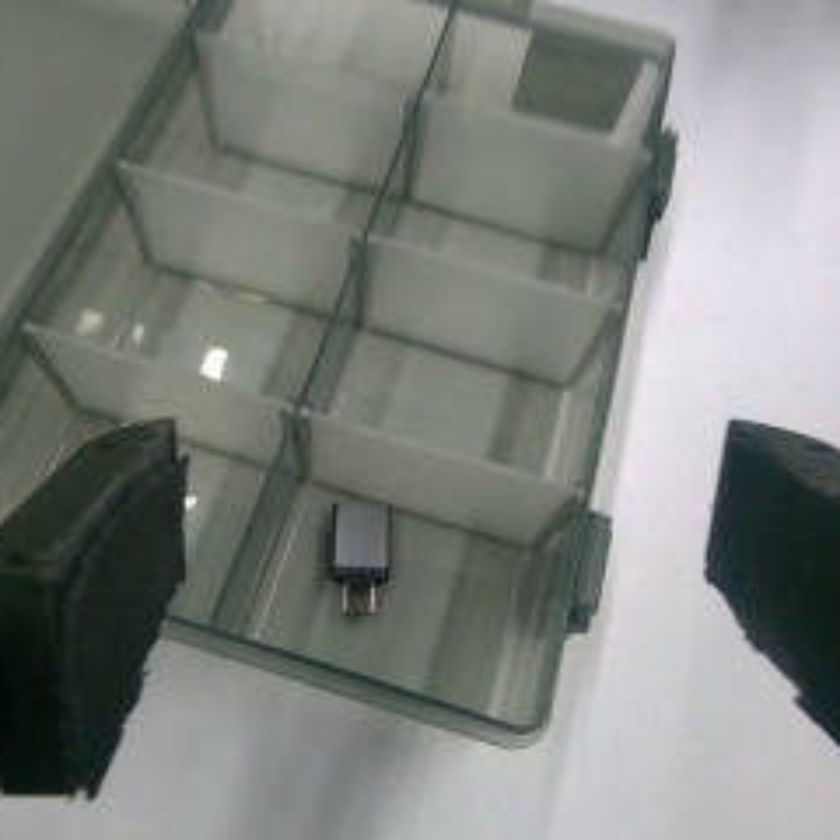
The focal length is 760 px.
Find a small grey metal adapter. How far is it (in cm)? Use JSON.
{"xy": [358, 554], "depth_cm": 18.5}
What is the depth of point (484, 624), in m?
0.188
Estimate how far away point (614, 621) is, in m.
0.192
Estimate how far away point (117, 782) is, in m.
0.171
